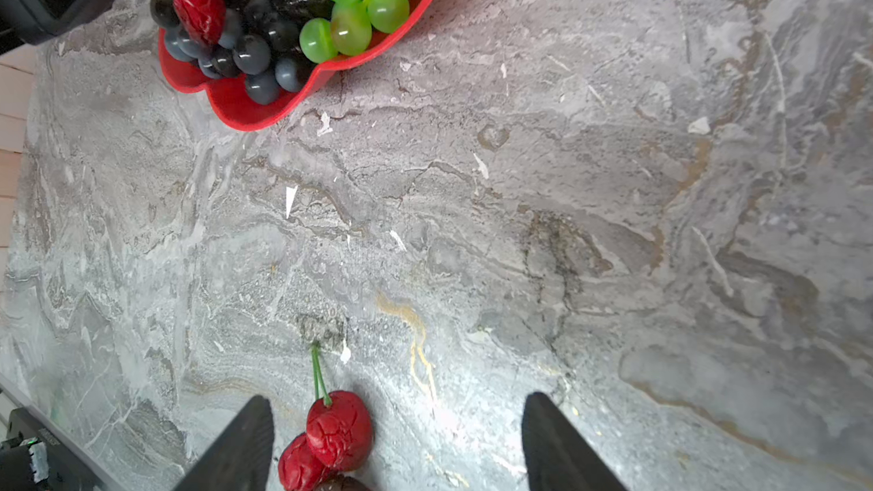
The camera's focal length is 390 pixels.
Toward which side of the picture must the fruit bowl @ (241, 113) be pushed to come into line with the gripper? right
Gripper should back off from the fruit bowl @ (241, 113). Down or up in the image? down
